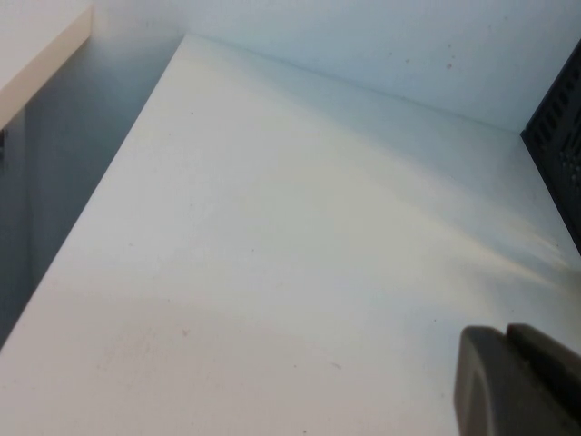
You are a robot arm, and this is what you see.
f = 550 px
The photo places point (x=509, y=55) at a depth of 0.594 m.
The scene depth at point (x=477, y=371) is 0.098 m.
Relative to the camera, point (x=507, y=362) sits at a depth of 0.093 m.
As the crow flies, point (x=507, y=362) to point (x=494, y=395) is 0.010 m.
Point (x=574, y=85) and point (x=544, y=404) sit about 0.596 m from each other.
The straight-line distance between point (x=477, y=371) and point (x=509, y=55) is 0.577 m.
Measured from the camera, point (x=574, y=85) is 0.585 m away.
